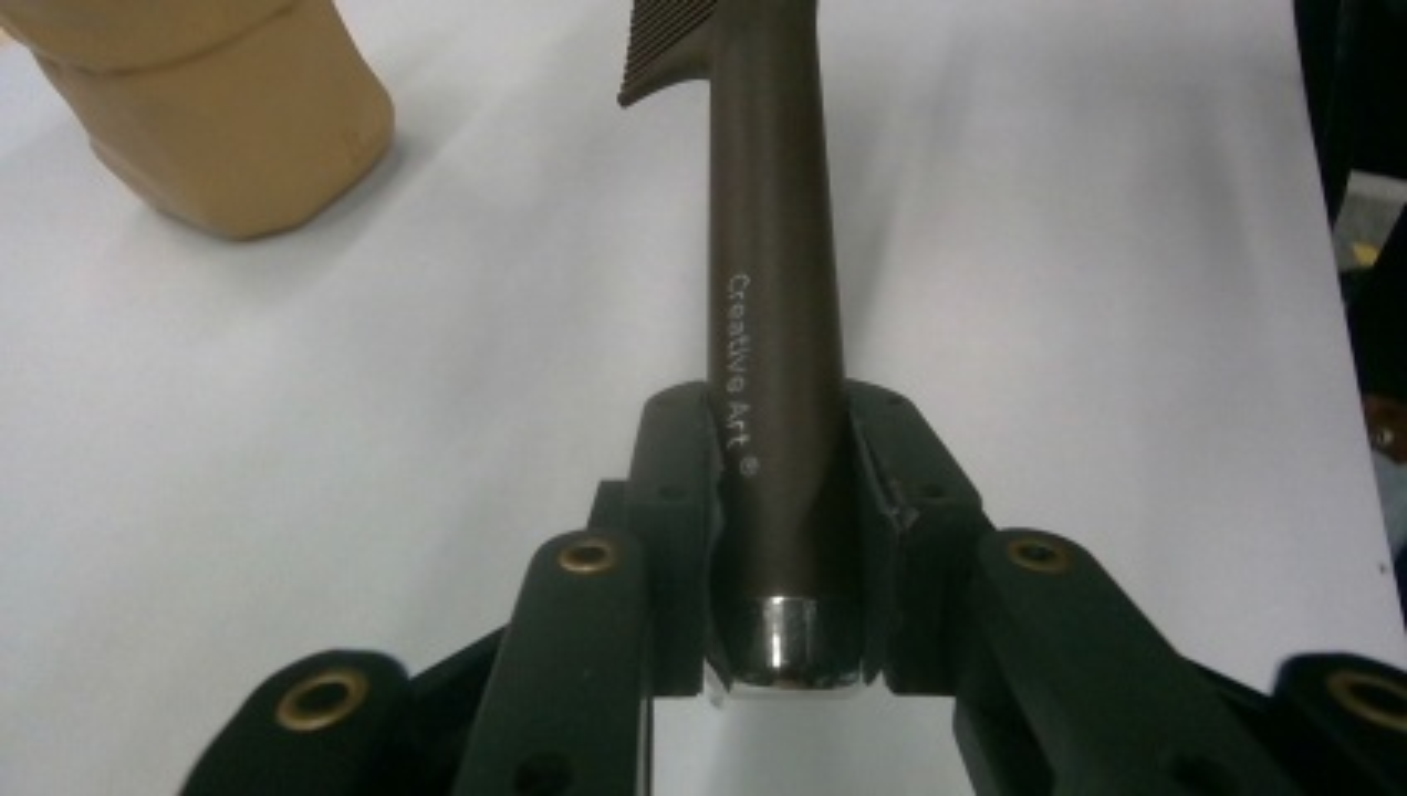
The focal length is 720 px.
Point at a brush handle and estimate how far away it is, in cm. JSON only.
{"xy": [781, 412], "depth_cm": 8.0}
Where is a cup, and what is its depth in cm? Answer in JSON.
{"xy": [214, 114], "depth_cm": 19.4}
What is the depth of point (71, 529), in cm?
16.8
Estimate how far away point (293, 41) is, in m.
0.20
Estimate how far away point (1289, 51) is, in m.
0.32
